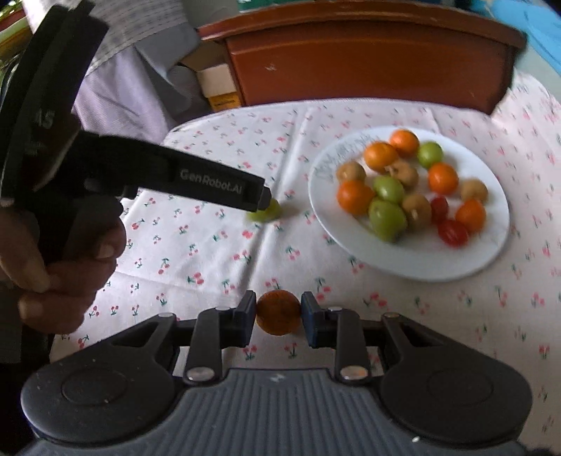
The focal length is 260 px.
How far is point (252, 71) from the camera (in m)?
0.356
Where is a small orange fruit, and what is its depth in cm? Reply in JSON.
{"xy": [279, 313], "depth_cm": 13.5}
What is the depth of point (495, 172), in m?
0.222
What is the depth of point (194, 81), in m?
0.510
